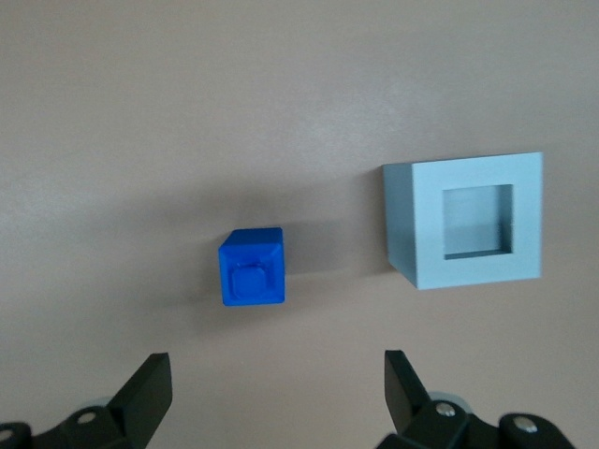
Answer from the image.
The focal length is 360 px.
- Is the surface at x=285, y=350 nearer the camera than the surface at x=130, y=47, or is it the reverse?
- the surface at x=130, y=47
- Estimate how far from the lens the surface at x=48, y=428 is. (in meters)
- 0.349 m
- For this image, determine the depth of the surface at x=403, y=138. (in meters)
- 0.320 m
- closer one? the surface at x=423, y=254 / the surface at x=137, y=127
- the surface at x=423, y=254
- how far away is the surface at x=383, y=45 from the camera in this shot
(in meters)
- 0.307 m
